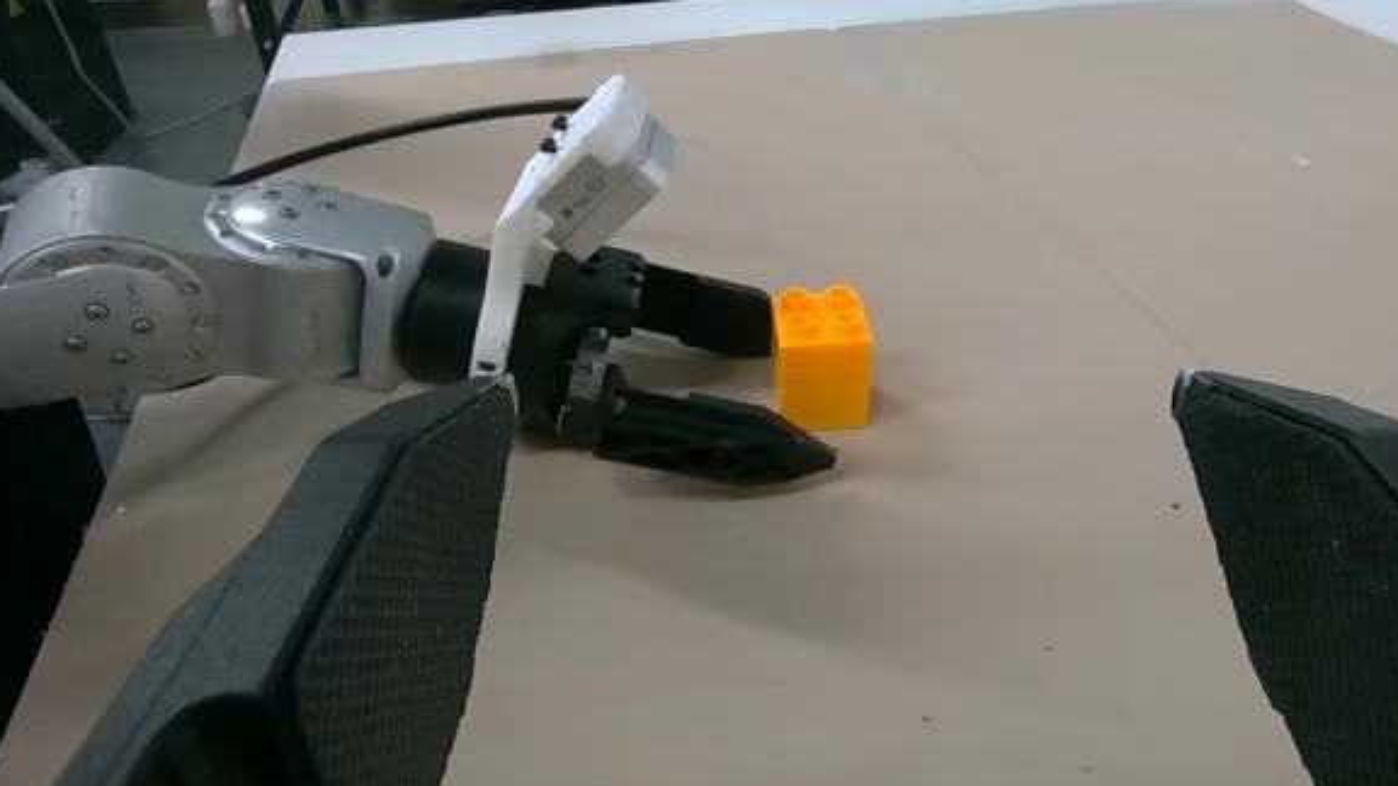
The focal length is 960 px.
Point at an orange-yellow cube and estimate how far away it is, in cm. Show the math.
Location: (821, 352)
Opposite edges: (775, 357), (872, 357)
Size in pixels = 872 − 775 = 97 px
Real size ≈ 3.1 cm
Depth = focal length × real size ÷ size in pixels = 960 × 3.1 ÷ 97 = 30.7 cm
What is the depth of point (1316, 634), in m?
0.077
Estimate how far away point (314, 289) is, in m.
0.278
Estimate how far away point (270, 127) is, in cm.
55.4
